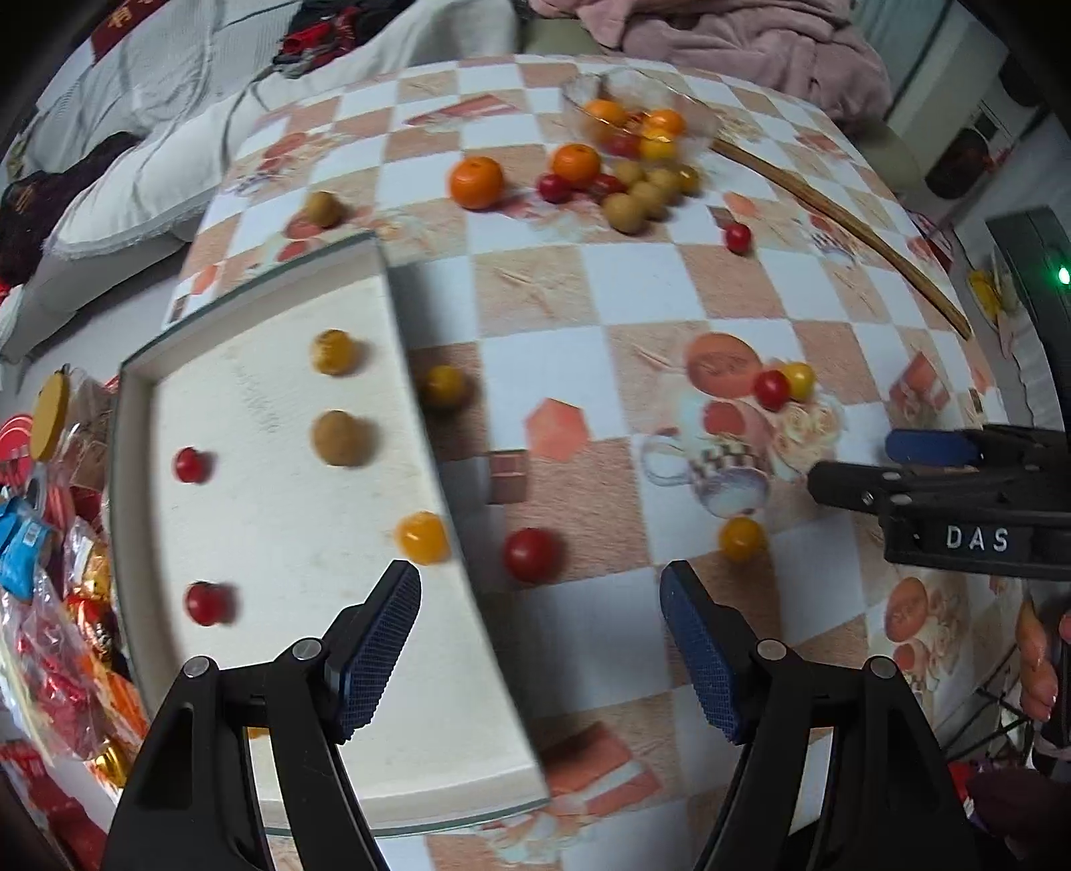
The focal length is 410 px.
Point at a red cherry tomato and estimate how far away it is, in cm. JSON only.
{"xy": [529, 555], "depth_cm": 16.6}
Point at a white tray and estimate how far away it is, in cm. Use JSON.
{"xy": [299, 533], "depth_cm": 17.6}
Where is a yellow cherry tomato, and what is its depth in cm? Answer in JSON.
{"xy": [742, 537], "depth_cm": 17.1}
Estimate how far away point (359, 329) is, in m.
0.209
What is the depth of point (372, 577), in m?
0.173
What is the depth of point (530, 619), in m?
0.176
